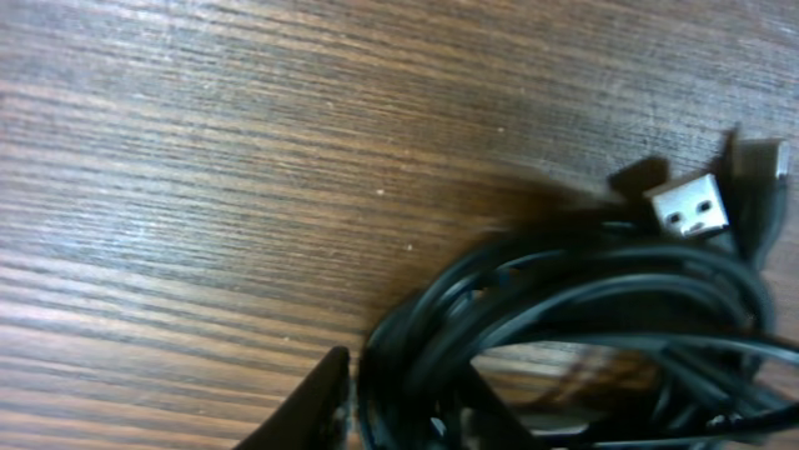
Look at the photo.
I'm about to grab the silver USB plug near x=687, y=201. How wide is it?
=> ~1.4 centimetres
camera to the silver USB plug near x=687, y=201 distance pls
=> ~8.7 centimetres
